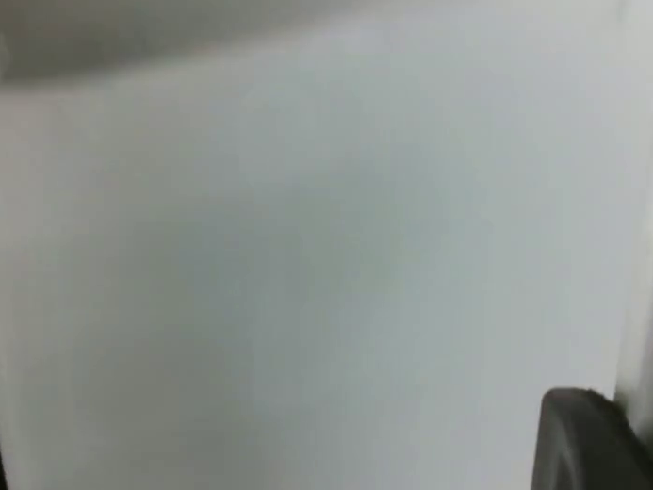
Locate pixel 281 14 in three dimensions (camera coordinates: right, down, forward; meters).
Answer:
(-0.013, -0.065, 0.240)

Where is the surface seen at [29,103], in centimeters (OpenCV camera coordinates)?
(-8.1, -3.9, 23.1)

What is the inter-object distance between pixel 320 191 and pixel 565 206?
0.261 ft

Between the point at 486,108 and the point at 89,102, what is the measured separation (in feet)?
0.38

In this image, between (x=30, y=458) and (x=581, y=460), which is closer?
(x=581, y=460)

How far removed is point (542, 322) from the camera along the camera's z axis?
0.27 metres

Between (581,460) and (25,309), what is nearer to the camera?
(581,460)

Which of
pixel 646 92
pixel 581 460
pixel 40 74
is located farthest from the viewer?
pixel 646 92

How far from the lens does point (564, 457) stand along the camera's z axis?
113 mm

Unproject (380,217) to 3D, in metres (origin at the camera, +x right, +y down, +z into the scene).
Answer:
(0.016, -0.008, 0.257)

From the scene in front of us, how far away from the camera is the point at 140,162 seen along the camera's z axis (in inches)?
9.42

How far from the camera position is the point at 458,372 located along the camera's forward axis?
0.887 feet

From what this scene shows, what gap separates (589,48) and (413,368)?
11.3cm

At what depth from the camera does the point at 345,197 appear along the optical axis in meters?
0.25

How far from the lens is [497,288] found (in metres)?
0.27

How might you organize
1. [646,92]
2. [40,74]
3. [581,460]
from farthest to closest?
[646,92]
[40,74]
[581,460]

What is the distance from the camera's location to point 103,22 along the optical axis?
0.23 meters

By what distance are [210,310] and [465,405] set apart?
8.8cm

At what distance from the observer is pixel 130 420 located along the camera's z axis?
25.1 cm

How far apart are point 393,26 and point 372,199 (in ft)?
0.17

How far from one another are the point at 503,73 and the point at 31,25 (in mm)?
136

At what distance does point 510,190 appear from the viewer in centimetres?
26.5

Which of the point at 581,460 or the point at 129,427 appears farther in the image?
the point at 129,427
